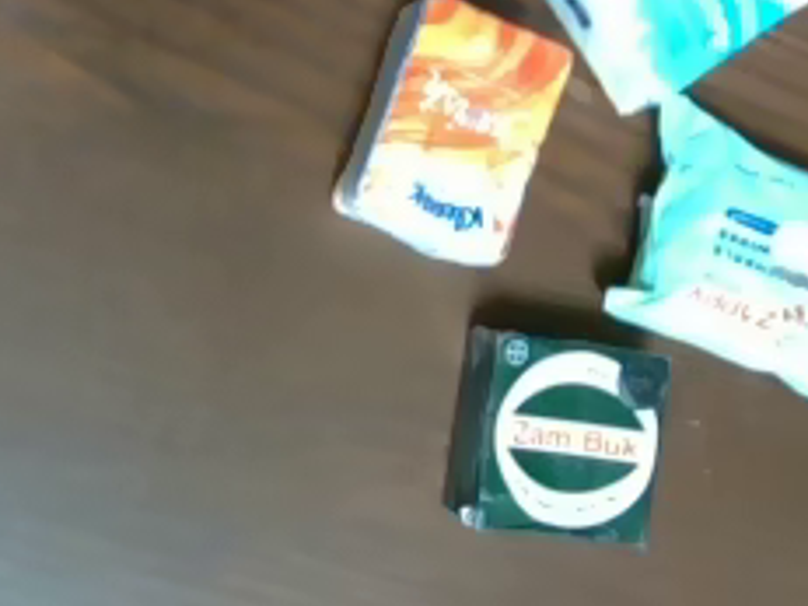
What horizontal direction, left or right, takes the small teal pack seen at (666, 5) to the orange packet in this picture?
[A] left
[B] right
[A] left
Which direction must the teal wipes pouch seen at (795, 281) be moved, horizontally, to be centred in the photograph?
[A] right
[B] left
[B] left
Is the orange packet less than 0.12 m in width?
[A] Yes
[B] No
[A] Yes
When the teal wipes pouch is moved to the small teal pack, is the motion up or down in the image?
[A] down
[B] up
[B] up
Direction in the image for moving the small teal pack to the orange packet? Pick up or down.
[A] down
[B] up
[A] down
